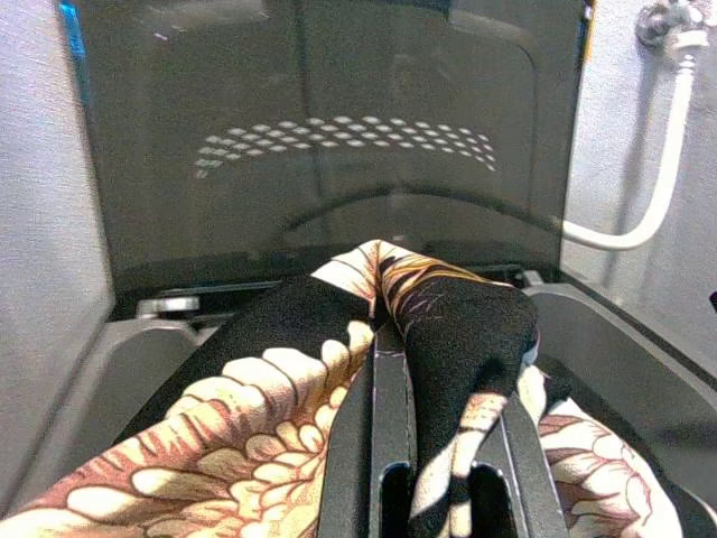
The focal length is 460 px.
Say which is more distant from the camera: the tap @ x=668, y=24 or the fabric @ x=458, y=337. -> The tap
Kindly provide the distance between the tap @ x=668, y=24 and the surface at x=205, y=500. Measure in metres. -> ~0.777 m
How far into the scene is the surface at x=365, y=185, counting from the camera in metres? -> ~0.417 m
